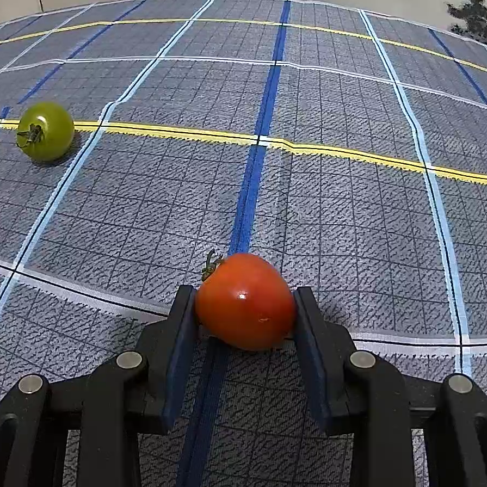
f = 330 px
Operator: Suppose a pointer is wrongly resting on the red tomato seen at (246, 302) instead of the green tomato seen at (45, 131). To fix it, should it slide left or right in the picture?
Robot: left
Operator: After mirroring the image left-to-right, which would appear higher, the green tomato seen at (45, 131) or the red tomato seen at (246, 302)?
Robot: the green tomato
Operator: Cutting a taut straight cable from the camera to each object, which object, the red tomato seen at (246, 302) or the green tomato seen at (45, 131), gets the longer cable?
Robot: the green tomato
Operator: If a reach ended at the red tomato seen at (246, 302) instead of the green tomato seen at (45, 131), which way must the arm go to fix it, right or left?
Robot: left
